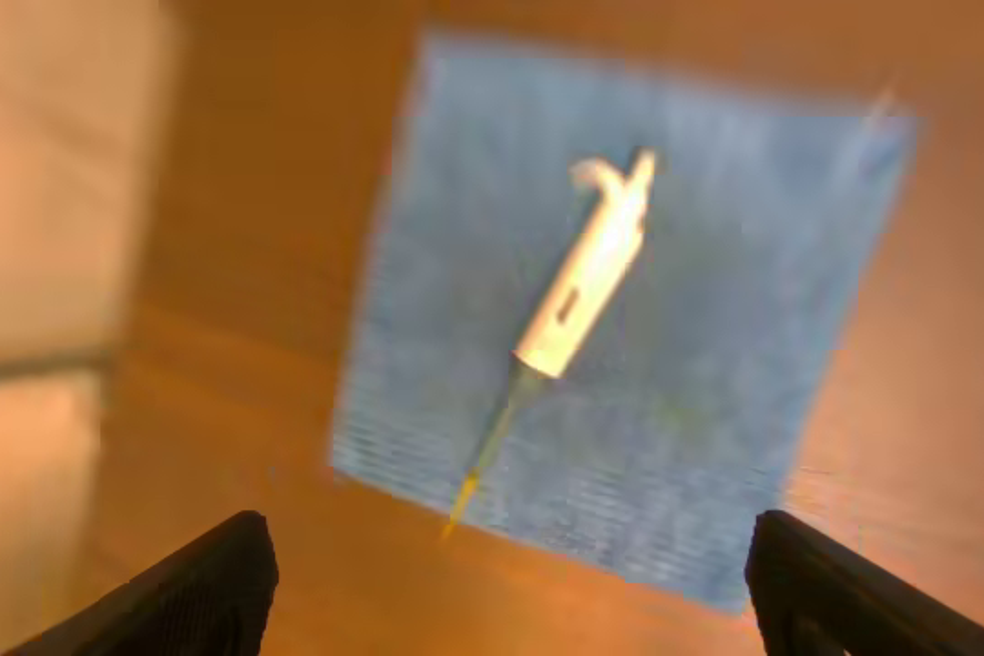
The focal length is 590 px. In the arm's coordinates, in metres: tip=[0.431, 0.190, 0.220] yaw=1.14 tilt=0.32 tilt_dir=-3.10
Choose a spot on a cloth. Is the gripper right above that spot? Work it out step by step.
Cloth: pixel (726, 365)
Going straight down, the gripper lands at: (588, 324)
Gap right in the picture ≈ 0.070 m
Gap up in the picture ≈ -0.021 m
Picture right, in the arm's axes = (cos(yaw), sin(yaw)) = (cos(1.14), sin(1.14)) = (0.418, 0.909)
Picture up, in the arm's axes = (-sin(yaw), cos(yaw)) = (-0.909, 0.418)
Move = gap right × picture right + gap up × picture up = 0.070 × (0.418, 0.909) + (-0.021) × (-0.909, 0.418) = (0.048, 0.055) m
New position = tip + move = (0.431, 0.190) + (0.048, 0.055) = (0.479, 0.245) m
Length of the move = √(0.048² + 0.055²) = 0.073 m
Lined up (within 0.02 m)? 0.073 ≥ 0.02, so no
